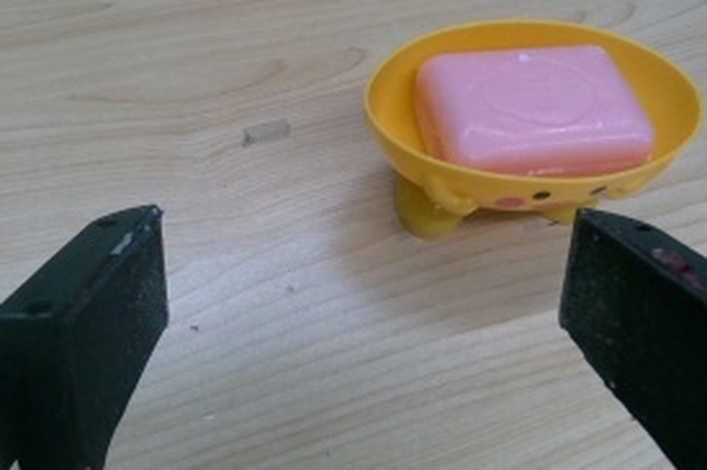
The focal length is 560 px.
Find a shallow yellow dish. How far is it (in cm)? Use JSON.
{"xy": [446, 188], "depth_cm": 19.0}
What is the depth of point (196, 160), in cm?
23.9
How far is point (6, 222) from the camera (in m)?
0.22
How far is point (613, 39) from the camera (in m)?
0.22
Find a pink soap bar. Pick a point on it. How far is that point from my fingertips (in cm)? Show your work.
Where the fingertips would meet: pixel (361, 240), depth ~ 11.2 cm
Pink soap bar: pixel (528, 111), depth ~ 19.5 cm
Ahead = object depth - fingertip depth = 19.5 - 11.2 = 8.3 cm
Right of the fingertips ~ 6.6 cm
Down from the fingertips ~ -4.0 cm
Total distance = sqrt(ahead**2 + right**2 + down**2) = sqrt(8.3**2 + 6.6**2 + (-4.0)**2) = 11.3 cm
